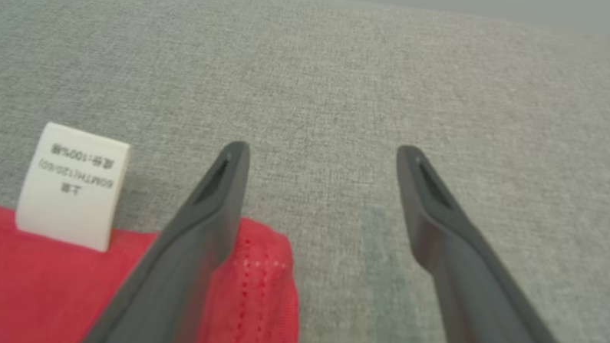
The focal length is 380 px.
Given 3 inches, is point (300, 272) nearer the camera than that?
nope
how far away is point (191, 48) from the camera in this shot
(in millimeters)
179 millimeters
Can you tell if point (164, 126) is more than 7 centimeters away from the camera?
yep
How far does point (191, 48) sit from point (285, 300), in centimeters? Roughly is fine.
13 centimeters
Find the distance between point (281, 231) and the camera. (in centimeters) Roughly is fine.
12 centimeters
